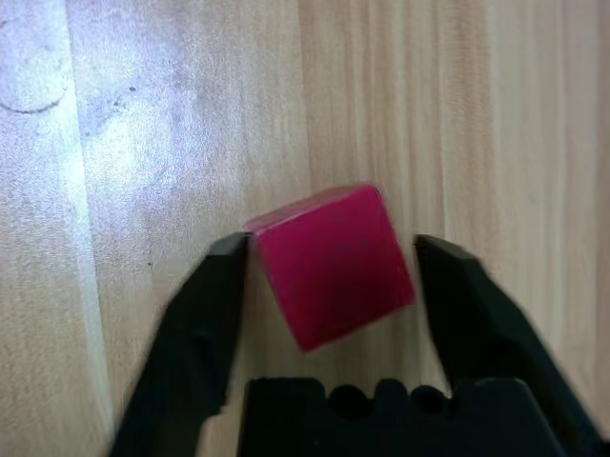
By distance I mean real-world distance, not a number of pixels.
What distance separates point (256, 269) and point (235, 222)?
2.0 centimetres

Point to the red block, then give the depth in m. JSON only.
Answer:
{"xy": [335, 266], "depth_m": 0.115}

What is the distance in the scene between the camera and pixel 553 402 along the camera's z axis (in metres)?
0.07

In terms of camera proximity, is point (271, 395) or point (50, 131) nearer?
point (271, 395)

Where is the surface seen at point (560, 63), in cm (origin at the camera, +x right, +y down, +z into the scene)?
(12.0, -7.6, 17.0)

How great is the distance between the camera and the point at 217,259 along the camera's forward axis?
10.1 centimetres

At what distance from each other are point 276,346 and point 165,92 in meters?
0.10

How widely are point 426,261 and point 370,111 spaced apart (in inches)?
2.65

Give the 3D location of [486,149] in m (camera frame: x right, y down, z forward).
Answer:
(0.082, -0.034, 0.163)

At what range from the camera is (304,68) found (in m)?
0.15

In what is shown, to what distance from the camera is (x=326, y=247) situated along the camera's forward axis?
0.11 m

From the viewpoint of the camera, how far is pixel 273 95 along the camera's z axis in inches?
5.72

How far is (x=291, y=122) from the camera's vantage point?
0.480ft

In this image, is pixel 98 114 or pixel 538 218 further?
pixel 538 218

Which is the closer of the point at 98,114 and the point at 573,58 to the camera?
the point at 98,114

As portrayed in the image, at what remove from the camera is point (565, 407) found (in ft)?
0.21

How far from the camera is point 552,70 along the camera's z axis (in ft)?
0.56

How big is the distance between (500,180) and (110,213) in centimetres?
16.0
